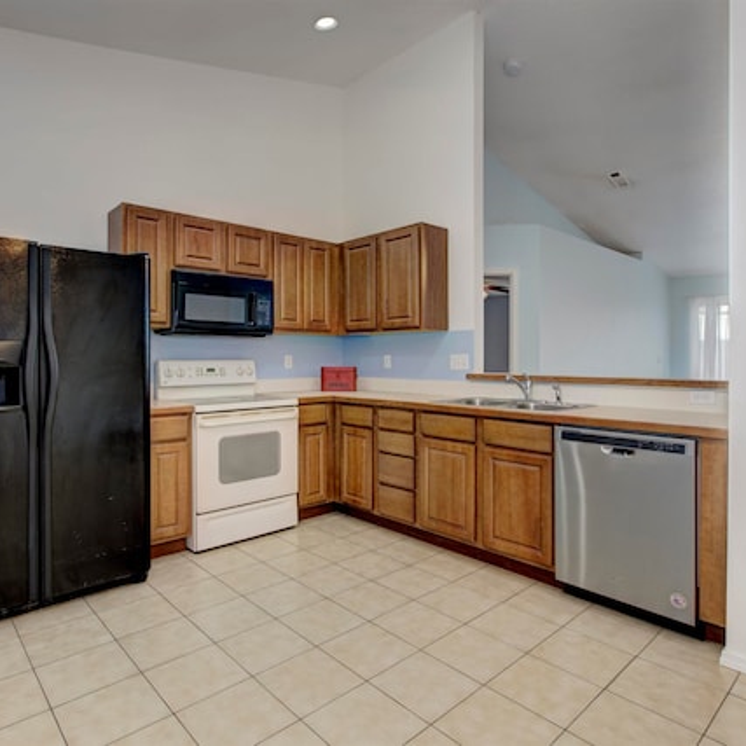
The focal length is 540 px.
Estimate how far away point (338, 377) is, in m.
4.547
